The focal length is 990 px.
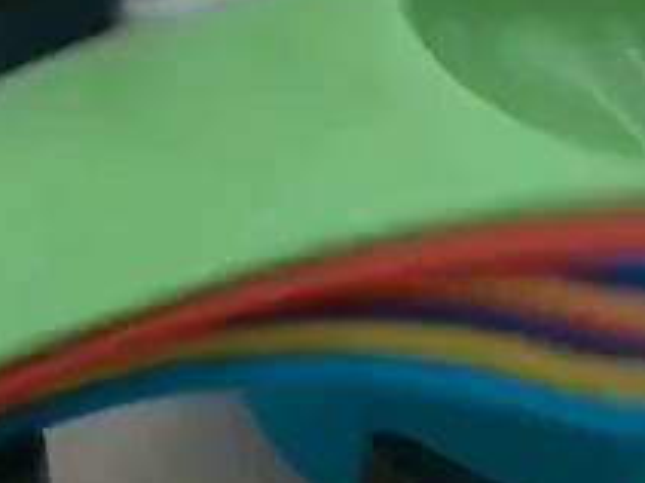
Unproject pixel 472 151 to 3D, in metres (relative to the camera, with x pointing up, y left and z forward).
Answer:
(0.009, -0.015, 0.108)

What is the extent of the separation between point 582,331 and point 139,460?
77mm

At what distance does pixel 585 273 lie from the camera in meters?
0.110

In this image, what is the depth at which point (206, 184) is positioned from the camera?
0.104 metres

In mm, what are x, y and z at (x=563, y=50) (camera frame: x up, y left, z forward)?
(24, -30, 137)

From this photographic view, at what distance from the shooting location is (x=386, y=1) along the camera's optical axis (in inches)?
4.72

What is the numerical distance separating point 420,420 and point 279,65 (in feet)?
0.154

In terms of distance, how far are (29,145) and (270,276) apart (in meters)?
0.032

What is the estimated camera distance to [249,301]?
100mm

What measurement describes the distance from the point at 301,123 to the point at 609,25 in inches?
1.97

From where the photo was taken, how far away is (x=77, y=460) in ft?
0.510

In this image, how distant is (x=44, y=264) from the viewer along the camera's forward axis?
3.90 inches

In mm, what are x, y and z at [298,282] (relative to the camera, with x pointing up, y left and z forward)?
(-4, 3, 100)

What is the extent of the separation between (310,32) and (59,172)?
0.033 m

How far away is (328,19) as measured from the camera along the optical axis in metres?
0.117

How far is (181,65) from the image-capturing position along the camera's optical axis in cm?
11.3

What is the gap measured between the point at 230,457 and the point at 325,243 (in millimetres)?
73

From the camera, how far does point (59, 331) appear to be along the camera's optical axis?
9.5 centimetres
